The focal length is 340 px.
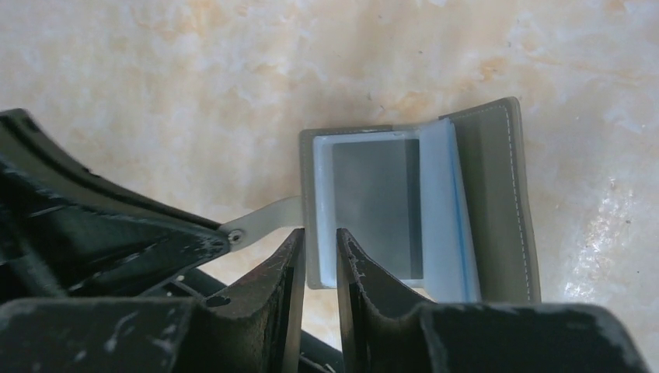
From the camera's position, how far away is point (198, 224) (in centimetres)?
19.0

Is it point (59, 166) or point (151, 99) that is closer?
point (59, 166)

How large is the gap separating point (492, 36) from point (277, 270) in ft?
0.581

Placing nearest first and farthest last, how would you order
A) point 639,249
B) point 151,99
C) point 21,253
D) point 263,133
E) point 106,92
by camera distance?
point 21,253 → point 639,249 → point 263,133 → point 151,99 → point 106,92

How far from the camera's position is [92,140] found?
0.348 meters

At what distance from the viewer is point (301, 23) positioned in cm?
23.6

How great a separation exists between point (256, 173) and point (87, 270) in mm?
129

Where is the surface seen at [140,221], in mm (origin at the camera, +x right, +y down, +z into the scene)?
(-93, 16, 165)

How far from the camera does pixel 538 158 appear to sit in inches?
7.14

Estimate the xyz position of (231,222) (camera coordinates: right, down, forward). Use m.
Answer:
(-0.060, 0.021, 0.204)

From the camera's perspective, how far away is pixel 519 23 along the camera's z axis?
180mm

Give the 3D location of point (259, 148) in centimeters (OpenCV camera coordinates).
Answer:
(-5.4, -3.1, 25.9)

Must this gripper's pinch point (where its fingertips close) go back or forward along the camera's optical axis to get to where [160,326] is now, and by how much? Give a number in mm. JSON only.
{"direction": "back", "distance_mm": 117}

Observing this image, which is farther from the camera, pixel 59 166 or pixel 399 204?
pixel 399 204

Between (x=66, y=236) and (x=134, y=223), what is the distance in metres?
0.027

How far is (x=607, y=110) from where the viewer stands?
16.7cm

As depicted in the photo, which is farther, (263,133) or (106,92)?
(106,92)

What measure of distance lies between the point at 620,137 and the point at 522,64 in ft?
0.197

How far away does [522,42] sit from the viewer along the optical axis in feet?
0.592

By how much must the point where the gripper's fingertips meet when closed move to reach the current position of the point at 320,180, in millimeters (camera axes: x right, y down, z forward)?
(-2, -26, 62)

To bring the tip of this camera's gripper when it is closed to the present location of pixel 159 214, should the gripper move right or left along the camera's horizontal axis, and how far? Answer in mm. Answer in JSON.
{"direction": "left", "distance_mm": 86}

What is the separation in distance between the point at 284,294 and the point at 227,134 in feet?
0.708

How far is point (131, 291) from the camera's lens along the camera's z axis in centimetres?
17.6

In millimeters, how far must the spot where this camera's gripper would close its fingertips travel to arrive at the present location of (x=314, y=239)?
66

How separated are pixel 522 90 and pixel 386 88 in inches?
3.02

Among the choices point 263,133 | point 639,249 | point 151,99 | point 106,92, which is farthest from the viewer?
point 106,92

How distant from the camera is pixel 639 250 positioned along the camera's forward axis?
166 mm
